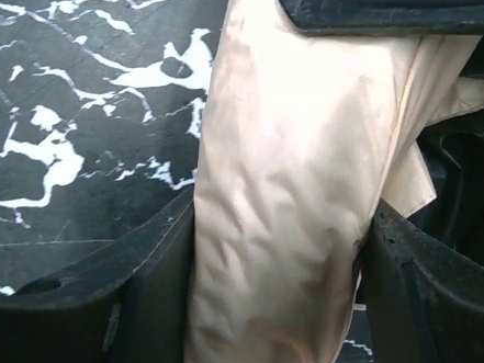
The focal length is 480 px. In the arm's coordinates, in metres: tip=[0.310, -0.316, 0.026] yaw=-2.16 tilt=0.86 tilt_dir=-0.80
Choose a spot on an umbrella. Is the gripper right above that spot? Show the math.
Umbrella: at (294, 116)
Where the gripper would land: (275, 193)
Gap right in the image ≈ -0.008 m, after correcting for the viewing angle (in raw pixels, the point is right of the landing spot)
Gap up in the image ≈ 0.025 m
Image right, in the arm's axes = (cos(yaw), sin(yaw)) = (cos(-2.16), sin(-2.16)) = (-0.556, -0.831)
Image up, in the arm's axes = (-sin(yaw), cos(yaw)) = (0.831, -0.556)
Move = gap right × image right + gap up × image up = -0.008 × (-0.556, -0.831) + 0.025 × (0.831, -0.556) = (0.025, -0.007) m
Goal = tip + move = (0.310, -0.316) + (0.025, -0.007) = (0.335, -0.323) m
Distance to move = √(0.025² + (-0.007)²) = 0.026 m
Lined up (within 0.02 m)? 0.026 ≥ 0.02, so no
